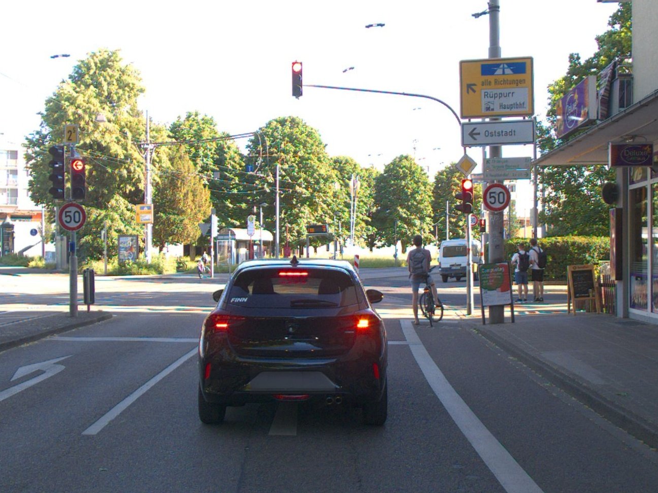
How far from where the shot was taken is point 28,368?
34.8 feet

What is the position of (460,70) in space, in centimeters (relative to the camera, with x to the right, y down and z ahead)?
(276, -354, 1735)

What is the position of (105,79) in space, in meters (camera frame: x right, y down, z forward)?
(-16.69, -11.87, 61.41)

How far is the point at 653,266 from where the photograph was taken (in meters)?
15.3

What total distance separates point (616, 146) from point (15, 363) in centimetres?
1002

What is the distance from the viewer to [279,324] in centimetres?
694

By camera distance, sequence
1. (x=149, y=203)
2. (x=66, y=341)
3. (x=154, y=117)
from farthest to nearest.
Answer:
1. (x=154, y=117)
2. (x=149, y=203)
3. (x=66, y=341)

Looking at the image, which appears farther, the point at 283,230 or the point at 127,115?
the point at 283,230

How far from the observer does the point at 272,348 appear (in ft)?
22.6

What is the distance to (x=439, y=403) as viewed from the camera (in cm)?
853

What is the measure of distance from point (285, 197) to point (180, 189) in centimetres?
1525

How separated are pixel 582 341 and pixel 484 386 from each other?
3.89m

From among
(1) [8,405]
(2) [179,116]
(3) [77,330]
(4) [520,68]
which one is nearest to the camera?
(1) [8,405]

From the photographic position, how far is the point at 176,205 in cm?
6352

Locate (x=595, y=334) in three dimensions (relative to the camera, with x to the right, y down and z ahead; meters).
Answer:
(4.36, 1.38, 13.50)

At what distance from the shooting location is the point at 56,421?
722cm

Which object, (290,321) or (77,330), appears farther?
(77,330)

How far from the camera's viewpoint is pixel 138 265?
182 ft

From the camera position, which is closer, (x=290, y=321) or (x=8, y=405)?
(x=290, y=321)

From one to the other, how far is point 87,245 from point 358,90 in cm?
4296

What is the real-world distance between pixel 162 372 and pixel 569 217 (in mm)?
36222

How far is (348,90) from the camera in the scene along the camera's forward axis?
20.7m

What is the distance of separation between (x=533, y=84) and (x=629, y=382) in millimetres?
9877
